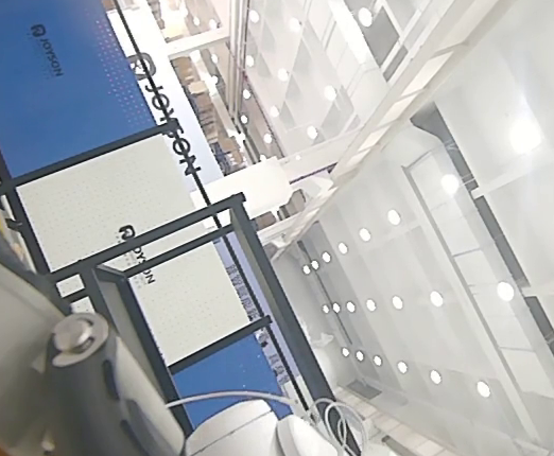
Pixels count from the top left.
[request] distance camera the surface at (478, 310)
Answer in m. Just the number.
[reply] 6.19
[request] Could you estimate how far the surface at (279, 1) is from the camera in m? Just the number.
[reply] 6.37
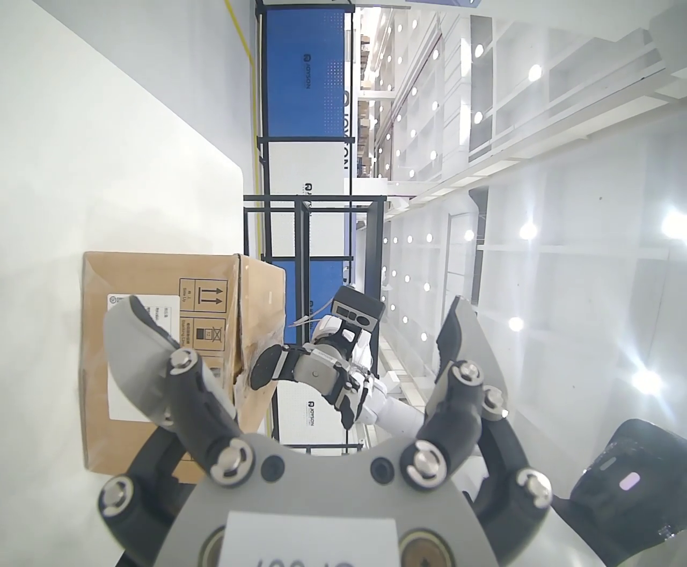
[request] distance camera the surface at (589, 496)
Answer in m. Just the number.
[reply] 0.42
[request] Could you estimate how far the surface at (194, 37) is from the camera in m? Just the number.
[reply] 1.48
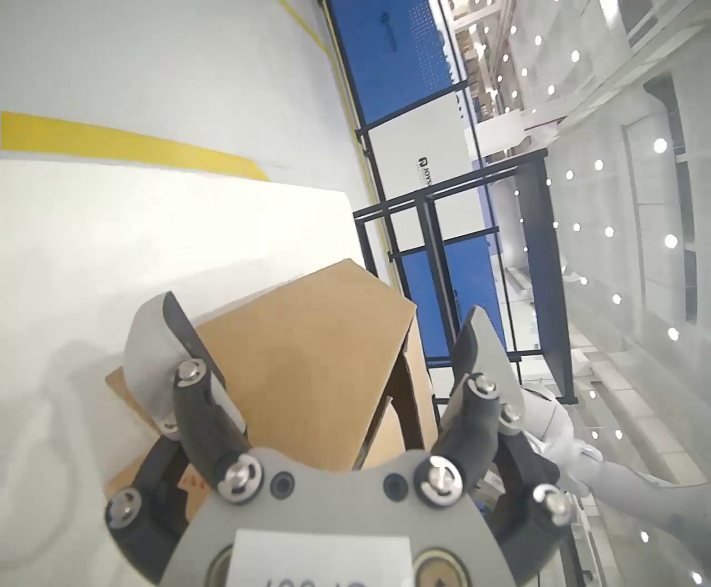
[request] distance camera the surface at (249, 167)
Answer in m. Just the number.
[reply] 1.27
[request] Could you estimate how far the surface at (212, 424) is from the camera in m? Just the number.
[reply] 0.07
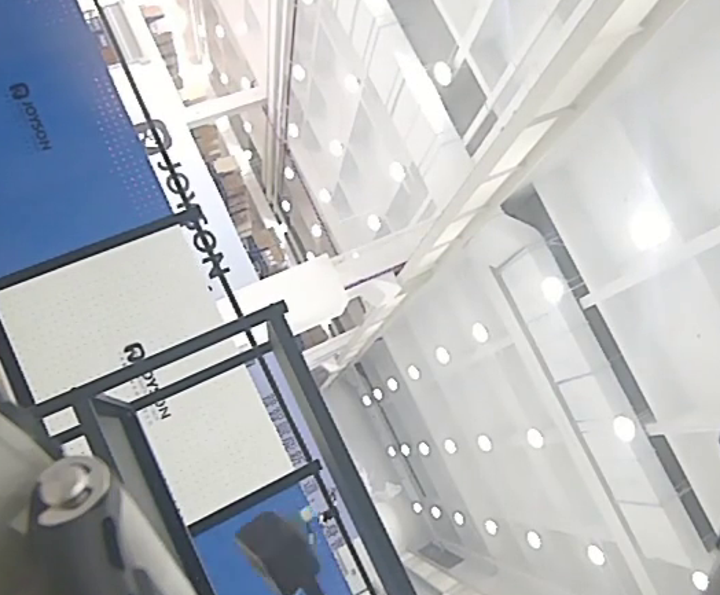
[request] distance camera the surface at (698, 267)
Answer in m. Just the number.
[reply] 5.21
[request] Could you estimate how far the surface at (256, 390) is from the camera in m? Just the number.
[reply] 3.25
